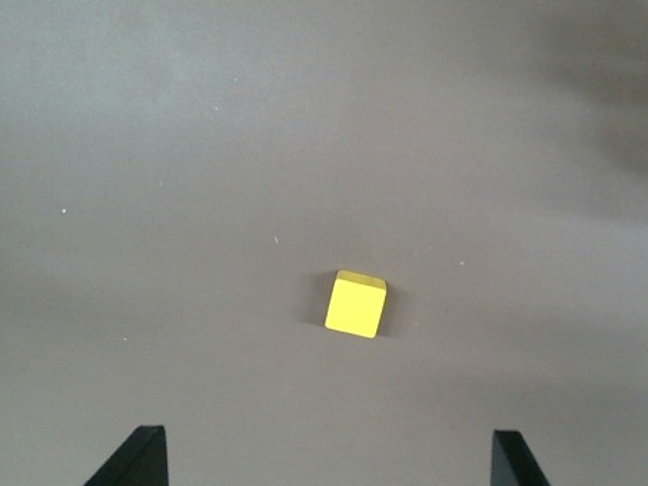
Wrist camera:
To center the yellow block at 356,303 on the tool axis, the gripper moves 0.001 m to the right and 0.042 m down.
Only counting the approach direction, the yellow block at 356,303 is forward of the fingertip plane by 0.366 m.
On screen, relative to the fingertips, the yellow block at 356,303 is higher.
